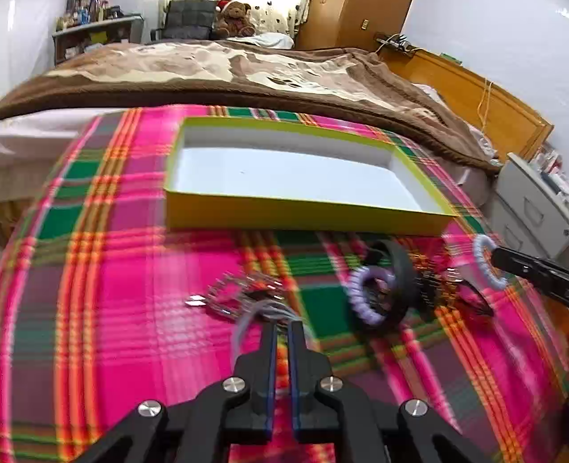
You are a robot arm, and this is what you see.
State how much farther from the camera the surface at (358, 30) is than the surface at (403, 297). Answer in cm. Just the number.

147.2

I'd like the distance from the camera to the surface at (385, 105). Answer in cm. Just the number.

103.8

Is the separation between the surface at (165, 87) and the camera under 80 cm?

Yes.

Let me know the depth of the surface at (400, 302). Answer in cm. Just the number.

13.7

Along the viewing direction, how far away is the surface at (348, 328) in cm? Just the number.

16.5

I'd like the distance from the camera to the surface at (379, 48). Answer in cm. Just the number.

157.4

